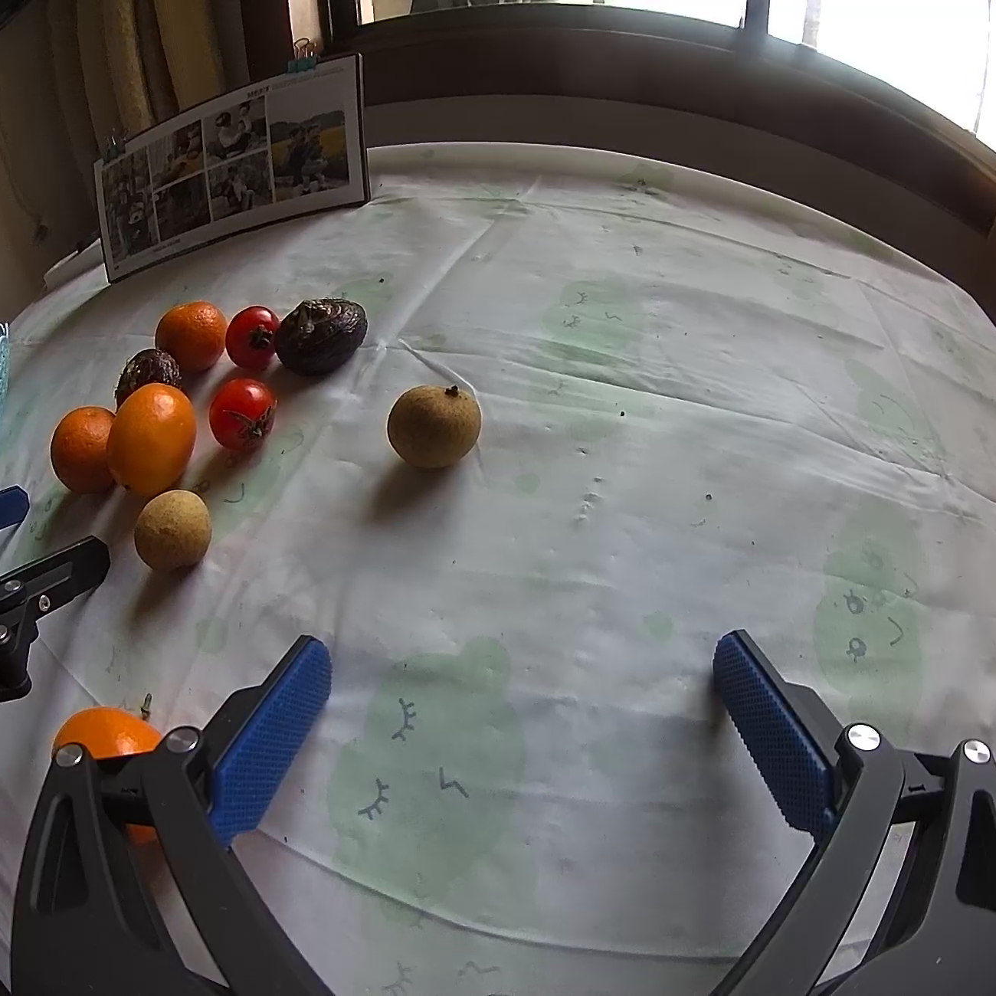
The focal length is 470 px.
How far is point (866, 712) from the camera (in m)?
0.10
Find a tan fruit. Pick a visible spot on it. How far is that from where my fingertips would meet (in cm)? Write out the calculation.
Where the fingertips would meet: at (525, 635), depth ≈ 12.9 cm
Tan fruit: at (434, 427), depth ≈ 13.4 cm
Ahead = object depth - fingertip depth = 13.4 - 12.9 = 0.5 cm
Right of the fingertips ≈ -2.6 cm
Down from the fingertips ≈ -5.9 cm
Straight-line distance = √(ahead² + right² + down²) = √(0.5² + (-2.6)² + (-5.9)²) = 6.5 cm
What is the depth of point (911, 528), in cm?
13.1
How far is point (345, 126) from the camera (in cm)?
26.5
